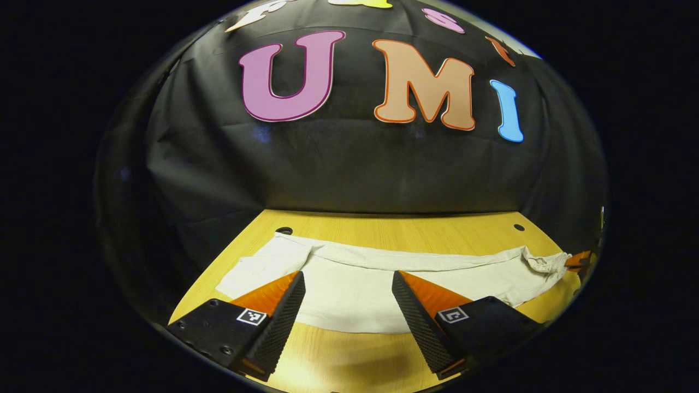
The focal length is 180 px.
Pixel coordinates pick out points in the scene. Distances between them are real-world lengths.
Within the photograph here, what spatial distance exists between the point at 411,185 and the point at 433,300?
23.7cm

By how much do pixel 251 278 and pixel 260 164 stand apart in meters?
0.214

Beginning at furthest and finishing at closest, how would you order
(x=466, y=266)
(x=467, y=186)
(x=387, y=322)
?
1. (x=467, y=186)
2. (x=466, y=266)
3. (x=387, y=322)

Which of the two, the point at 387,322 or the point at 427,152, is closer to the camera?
the point at 387,322

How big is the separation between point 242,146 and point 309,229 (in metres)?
0.209

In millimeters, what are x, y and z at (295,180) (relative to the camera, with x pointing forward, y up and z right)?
(297, 39, -95)

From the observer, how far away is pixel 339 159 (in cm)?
27.0

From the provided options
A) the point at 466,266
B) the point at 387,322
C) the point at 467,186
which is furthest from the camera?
the point at 467,186

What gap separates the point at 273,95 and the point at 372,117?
6.11 inches

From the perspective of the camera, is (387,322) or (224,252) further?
(224,252)

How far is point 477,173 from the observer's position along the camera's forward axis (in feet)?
0.873

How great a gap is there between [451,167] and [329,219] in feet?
0.819

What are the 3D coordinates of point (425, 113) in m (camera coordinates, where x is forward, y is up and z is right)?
(0.214, 0.148, 0.115)

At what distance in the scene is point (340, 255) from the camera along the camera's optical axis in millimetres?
232

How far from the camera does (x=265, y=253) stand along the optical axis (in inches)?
9.19

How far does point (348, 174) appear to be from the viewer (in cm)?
28.5

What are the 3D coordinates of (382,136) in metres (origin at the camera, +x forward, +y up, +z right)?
(0.243, 0.108, 0.051)

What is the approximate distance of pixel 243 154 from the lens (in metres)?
0.263

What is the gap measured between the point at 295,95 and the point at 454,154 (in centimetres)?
27.5

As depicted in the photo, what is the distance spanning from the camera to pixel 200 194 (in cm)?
26.2

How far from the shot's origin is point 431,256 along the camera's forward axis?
0.223 meters

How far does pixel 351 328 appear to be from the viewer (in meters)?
0.129
